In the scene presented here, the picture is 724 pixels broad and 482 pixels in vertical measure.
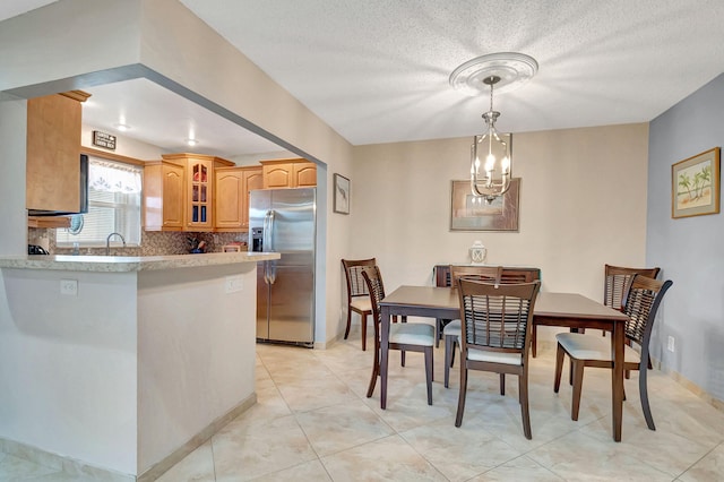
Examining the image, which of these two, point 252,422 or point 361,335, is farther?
point 361,335

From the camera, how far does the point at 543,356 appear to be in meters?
3.62

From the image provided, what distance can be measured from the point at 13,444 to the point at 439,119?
3.95 m

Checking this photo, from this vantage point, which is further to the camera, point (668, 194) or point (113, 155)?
point (113, 155)

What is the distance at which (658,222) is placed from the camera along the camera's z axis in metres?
3.44

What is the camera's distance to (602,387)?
2.90 meters

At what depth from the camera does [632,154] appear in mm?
3727

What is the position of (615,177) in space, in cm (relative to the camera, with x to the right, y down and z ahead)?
(271, -68, 378)

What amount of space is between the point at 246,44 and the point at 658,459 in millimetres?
3432

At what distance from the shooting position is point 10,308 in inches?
74.8

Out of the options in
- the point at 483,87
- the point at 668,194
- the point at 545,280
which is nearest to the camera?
the point at 483,87

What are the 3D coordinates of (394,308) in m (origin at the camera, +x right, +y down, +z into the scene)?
(0.23, 0.47, 2.50)

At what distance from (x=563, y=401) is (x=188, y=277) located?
8.95 feet

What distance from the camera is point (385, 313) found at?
2.52 metres

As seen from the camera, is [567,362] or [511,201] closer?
[567,362]

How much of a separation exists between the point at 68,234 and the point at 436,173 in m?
4.15

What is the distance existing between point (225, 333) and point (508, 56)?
102 inches

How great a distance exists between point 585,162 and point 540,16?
94.9 inches

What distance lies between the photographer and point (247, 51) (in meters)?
2.38

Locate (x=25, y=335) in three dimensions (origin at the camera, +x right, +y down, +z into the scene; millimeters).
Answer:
(-1777, 499, 1869)

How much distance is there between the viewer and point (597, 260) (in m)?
3.83

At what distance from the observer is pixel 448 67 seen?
256 centimetres

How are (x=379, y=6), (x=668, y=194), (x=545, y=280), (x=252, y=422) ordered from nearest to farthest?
(x=379, y=6) < (x=252, y=422) < (x=668, y=194) < (x=545, y=280)
